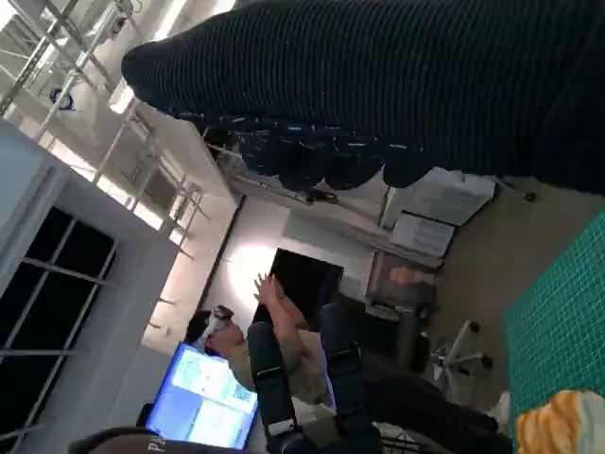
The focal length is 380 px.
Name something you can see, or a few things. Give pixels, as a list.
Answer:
- person [304,367]

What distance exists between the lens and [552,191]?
195.2 centimetres
